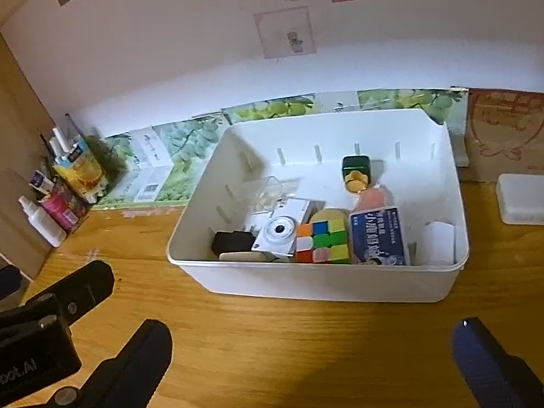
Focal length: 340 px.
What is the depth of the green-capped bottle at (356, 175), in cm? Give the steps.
True span ≈ 5.2 cm
Edges: (355, 155), (358, 193)
Apparent span = sqrt((358 - 355)^2 + (193 - 155)^2) = 38 px
Depth = focal length * true span / apparent span = 340 * 5.2 / 38 = 46.5 cm
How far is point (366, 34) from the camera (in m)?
0.38
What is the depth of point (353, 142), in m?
0.48
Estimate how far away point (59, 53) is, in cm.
42.5
